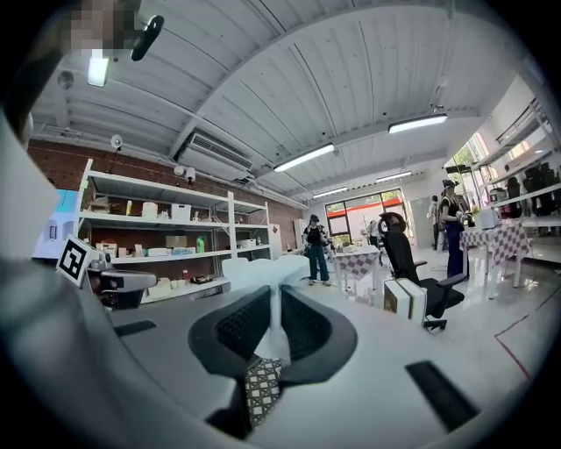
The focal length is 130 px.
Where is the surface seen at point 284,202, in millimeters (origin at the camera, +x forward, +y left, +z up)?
(4833, -187, 696)

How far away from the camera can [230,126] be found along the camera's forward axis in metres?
1.766

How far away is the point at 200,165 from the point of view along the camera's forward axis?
209.0cm

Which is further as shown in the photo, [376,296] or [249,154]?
[249,154]

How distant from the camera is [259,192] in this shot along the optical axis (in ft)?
11.742

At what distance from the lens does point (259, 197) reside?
3.814m

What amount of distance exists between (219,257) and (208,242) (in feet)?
1.185

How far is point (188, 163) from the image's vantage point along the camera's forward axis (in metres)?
1.963

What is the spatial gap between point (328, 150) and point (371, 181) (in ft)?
10.850

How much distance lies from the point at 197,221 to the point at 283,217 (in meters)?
3.342

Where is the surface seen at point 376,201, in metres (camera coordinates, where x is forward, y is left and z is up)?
(4.404, -3.742, 0.760)

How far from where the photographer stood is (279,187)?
4385mm

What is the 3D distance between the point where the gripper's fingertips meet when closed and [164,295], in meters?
1.666

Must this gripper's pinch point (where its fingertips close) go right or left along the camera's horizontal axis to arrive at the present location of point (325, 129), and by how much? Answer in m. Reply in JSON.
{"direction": "right", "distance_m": 0.830}

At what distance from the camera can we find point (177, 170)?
1.473 meters

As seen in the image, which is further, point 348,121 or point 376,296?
point 348,121

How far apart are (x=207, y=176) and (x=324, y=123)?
92.87 inches

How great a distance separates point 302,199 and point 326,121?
3759 mm

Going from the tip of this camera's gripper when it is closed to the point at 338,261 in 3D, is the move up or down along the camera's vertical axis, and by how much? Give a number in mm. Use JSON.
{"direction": "down", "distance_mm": 486}

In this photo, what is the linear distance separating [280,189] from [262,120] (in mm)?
2929

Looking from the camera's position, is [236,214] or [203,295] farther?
[236,214]

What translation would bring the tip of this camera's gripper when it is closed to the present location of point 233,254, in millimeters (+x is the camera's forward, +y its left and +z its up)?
(1866, 708, -476)

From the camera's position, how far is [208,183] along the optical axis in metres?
2.486

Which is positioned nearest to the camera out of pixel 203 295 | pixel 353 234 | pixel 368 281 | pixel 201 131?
pixel 201 131

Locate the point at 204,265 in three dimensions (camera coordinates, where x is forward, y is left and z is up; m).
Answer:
(2.139, 1.347, -0.800)

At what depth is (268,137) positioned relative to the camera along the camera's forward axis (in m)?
2.123

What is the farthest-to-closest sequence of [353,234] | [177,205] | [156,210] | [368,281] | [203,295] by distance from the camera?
[353,234] → [368,281] → [203,295] → [177,205] → [156,210]
